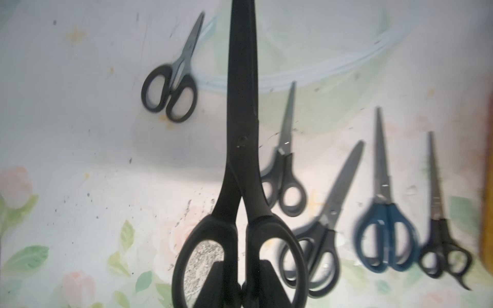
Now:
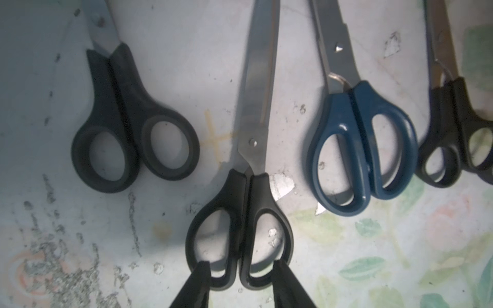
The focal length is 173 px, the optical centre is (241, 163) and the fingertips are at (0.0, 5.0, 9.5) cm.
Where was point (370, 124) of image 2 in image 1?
[394, 225]
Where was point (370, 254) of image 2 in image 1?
[381, 306]
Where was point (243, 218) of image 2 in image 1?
[315, 250]
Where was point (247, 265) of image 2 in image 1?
[310, 278]
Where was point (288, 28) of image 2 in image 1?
[362, 167]
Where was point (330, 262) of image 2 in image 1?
[355, 301]
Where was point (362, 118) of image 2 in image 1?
[391, 221]
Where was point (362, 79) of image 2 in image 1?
[394, 201]
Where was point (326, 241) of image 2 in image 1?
[355, 285]
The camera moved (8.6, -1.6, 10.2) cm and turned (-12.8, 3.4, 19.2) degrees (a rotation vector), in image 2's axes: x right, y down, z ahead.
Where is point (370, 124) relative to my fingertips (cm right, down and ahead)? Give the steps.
Match in image 1: (394, 225)
Lens distortion: small, but non-square pixels can throw off triangulation
Depth by eye ≈ 9.8 cm
Right of the camera = (x - centre x) * depth / focal length = (370 - 241) * 9.8 / 173 = 7.3 cm
Down from the camera = (y - centre y) * depth / focal length = (124 - 163) * 9.8 / 173 = -2.2 cm
From the fingertips = (right, down, depth) - fingertips = (7.3, -2.2, 9.8) - (0.0, 5.0, 9.5) = (7.3, -7.2, 0.3) cm
If I closed now, would that point be between the fingertips? no
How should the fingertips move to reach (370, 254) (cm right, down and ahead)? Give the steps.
Match in image 1: (381, 306)
Lens distortion: small, but non-square pixels can throw off triangulation
Depth by eye ≈ 12.7 cm
Right of the camera ≈ 9.5 cm
Down from the camera ≈ 6.3 cm
From the fingertips = (right, down, depth) - fingertips = (9.5, 6.3, 12.7) - (0.0, 5.0, 9.5) = (9.5, 1.3, 3.2) cm
If I closed now, would that point be between the fingertips? no
